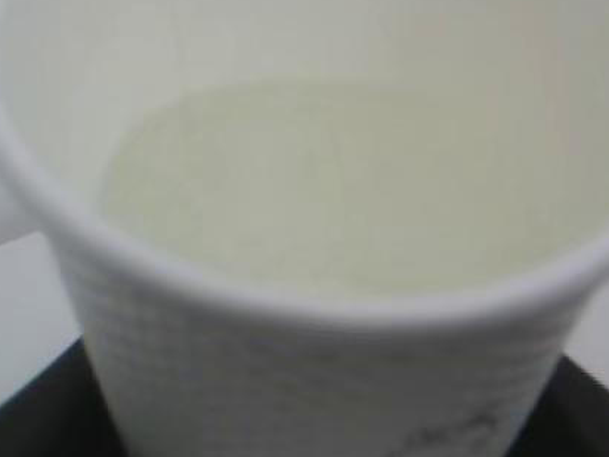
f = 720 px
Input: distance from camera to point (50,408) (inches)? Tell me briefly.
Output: Estimated at 3.6 inches.
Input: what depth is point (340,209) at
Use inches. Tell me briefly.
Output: About 5.6 inches from the camera.
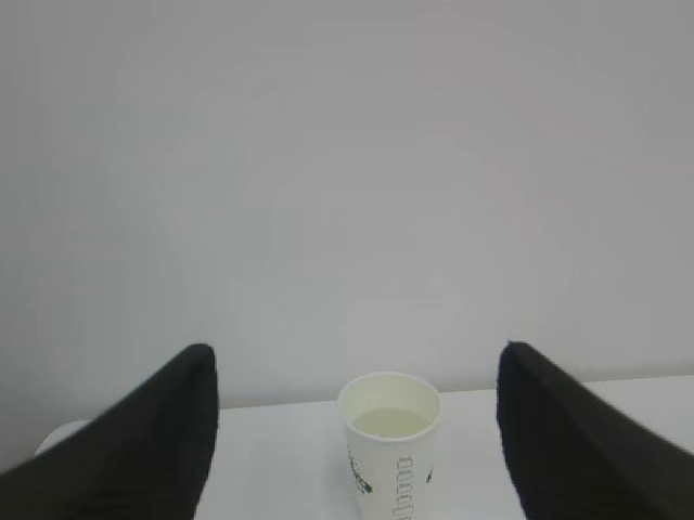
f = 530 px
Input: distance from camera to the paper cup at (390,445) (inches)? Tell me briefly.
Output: Estimated at 15.1 inches.
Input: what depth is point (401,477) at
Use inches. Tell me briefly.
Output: About 15.9 inches from the camera.
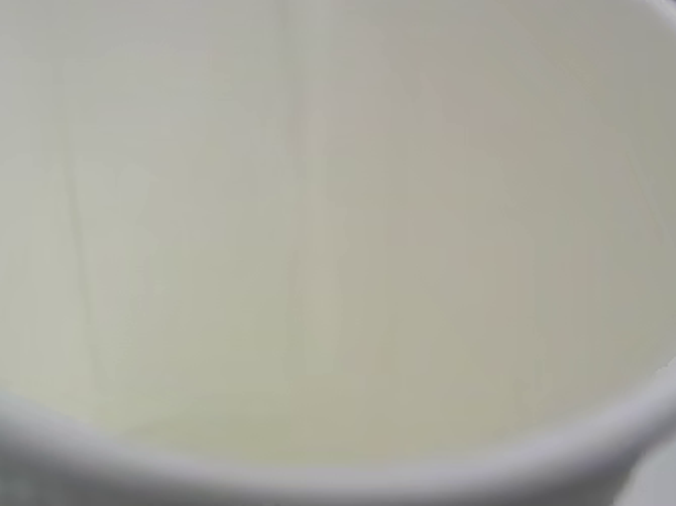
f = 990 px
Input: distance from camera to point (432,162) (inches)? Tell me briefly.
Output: Estimated at 4.8 inches.
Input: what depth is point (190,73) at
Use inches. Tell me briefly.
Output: About 4.7 inches from the camera.
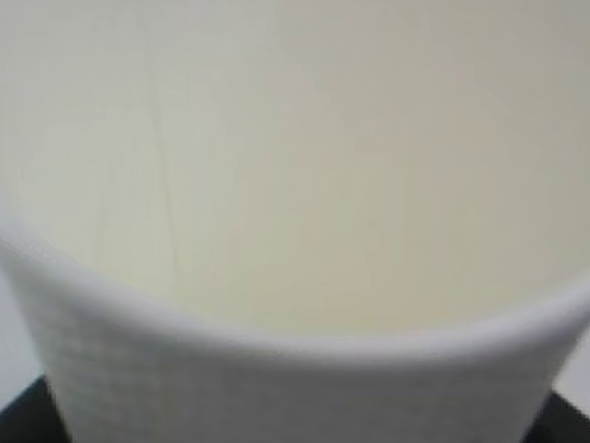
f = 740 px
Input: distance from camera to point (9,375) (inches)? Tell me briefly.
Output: Estimated at 11.7 inches.
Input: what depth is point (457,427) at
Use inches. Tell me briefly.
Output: About 2.5 inches from the camera.
